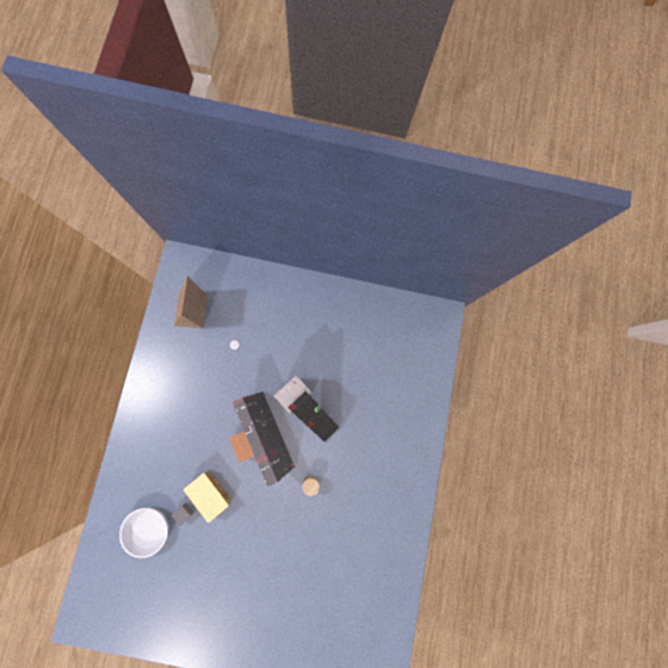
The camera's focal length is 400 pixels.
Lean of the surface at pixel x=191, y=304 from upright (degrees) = 0°
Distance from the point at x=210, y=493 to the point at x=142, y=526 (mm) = 163 mm
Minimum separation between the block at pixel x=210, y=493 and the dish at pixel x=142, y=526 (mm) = 67 mm
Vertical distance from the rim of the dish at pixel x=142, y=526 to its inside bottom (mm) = 25 mm
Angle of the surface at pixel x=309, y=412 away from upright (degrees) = 35°
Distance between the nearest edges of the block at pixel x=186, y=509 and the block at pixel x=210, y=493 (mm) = 25 mm
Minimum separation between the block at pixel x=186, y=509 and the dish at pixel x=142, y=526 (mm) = 14 mm
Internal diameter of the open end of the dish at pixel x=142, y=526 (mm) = 85 mm
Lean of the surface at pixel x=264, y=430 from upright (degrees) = 19°
